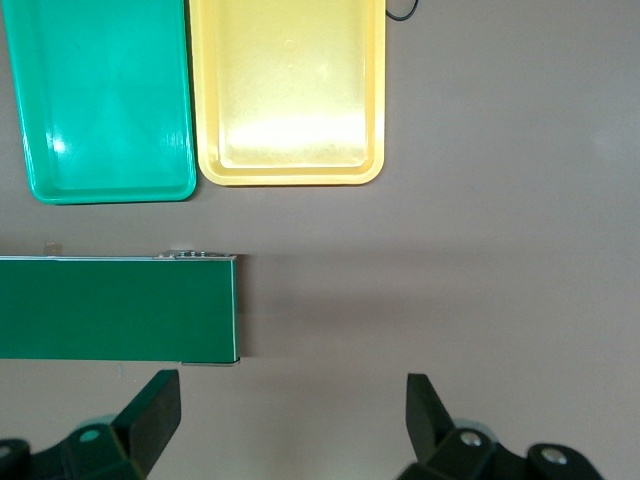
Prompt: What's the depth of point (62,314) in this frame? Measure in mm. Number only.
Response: 547

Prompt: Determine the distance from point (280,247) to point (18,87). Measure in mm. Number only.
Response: 439

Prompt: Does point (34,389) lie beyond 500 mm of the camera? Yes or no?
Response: yes

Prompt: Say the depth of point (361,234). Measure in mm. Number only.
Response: 587

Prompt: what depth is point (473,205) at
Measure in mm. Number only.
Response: 574

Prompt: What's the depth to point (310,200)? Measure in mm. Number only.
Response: 582

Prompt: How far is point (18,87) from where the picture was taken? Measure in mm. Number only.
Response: 549

